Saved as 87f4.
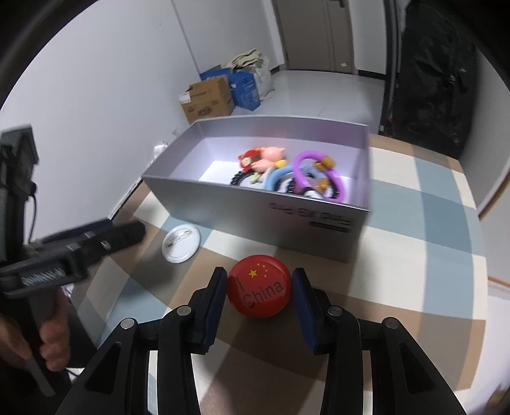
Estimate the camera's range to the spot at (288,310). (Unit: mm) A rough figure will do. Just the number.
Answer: 125
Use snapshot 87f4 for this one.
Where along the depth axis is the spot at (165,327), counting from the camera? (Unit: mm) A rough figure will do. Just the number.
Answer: 63
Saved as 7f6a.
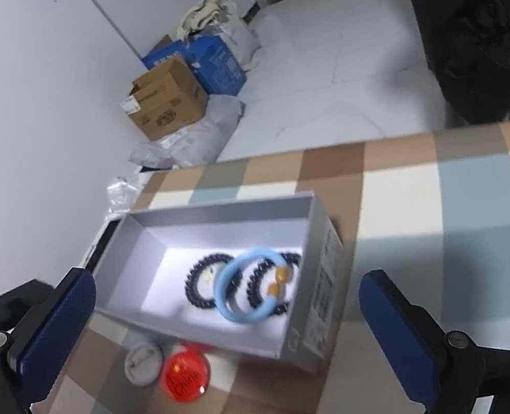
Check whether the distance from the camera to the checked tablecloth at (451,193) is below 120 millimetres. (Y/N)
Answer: N.
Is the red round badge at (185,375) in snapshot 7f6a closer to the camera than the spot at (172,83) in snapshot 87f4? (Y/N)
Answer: Y.
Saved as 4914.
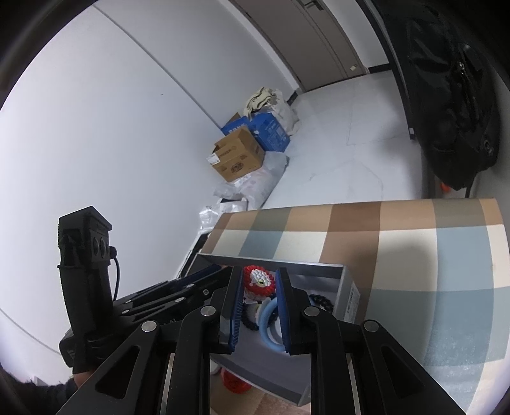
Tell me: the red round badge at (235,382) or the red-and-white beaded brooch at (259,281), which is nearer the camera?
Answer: red-and-white beaded brooch
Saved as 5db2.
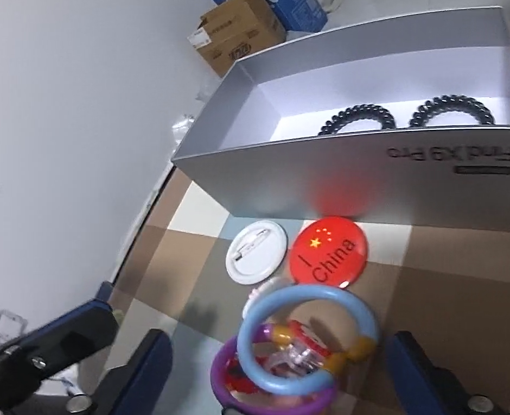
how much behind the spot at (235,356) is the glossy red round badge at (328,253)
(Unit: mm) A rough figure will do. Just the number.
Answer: 25
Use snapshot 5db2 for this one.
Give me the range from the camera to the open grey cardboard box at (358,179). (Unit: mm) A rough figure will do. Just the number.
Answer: 138
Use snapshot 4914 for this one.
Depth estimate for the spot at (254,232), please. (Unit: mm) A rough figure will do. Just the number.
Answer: 298
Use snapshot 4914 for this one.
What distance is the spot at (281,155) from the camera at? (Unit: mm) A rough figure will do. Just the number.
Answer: 1153
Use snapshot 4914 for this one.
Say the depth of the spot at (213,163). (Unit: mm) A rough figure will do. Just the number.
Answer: 1100
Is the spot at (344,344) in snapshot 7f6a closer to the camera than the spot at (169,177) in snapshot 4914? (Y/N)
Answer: Y.
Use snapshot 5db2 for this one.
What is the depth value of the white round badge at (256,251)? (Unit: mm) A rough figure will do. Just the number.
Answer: 197
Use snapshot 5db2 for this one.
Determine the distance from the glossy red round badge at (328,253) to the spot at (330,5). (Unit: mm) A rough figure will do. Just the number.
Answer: 1543
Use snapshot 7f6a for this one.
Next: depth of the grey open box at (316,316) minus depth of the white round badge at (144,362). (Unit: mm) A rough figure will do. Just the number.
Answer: -64
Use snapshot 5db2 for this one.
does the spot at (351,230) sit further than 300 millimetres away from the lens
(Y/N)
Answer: N.
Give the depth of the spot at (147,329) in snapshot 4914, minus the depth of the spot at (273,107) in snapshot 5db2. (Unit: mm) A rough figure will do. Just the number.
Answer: -196
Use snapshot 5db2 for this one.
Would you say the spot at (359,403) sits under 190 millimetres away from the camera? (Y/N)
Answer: Y.
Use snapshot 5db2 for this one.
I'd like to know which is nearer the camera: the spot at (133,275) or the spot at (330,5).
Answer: spot at (133,275)
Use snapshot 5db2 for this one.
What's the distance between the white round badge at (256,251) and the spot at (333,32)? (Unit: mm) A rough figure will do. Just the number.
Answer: 141
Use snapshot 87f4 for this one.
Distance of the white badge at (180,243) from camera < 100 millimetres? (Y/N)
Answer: N.
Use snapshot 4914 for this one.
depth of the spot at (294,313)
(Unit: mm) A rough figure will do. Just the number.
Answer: 77
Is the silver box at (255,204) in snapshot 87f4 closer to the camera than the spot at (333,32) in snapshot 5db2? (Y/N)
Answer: Y.
